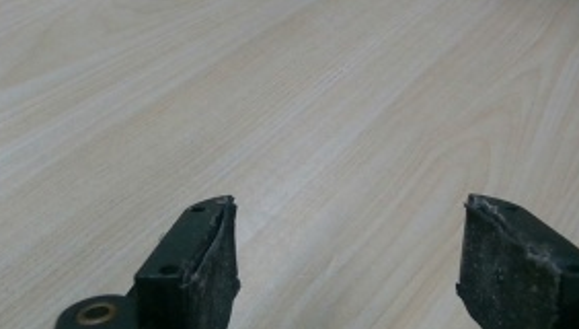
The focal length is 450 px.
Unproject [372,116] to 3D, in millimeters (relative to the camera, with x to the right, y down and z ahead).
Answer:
(42, -24, 223)

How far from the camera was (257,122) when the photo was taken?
0.689 ft

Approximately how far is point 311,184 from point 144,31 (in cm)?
12.6

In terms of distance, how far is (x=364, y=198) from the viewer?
7.46 inches

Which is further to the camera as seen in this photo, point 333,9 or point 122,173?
point 333,9

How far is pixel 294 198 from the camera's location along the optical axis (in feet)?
0.61

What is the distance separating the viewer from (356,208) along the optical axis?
0.18 m

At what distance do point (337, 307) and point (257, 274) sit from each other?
0.103 feet

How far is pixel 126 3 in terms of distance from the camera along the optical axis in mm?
255

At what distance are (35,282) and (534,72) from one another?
0.915 ft

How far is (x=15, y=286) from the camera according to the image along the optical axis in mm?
147

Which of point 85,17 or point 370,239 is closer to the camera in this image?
point 370,239

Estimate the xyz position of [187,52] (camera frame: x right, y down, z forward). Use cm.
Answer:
(-5.2, -5.7, 23.5)

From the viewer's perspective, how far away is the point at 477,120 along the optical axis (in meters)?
0.23

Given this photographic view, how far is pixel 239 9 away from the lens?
26.7 centimetres

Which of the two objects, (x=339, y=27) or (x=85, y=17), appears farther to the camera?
(x=339, y=27)

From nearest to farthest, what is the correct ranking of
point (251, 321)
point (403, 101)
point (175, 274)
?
point (175, 274) → point (251, 321) → point (403, 101)

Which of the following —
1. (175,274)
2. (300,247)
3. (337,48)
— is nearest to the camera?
(175,274)

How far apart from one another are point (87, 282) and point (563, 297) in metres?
0.14

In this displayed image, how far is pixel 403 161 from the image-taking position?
206 millimetres

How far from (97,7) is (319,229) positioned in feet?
0.57

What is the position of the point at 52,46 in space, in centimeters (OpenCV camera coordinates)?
(-11.5, -5.7, 22.5)

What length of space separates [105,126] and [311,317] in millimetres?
120
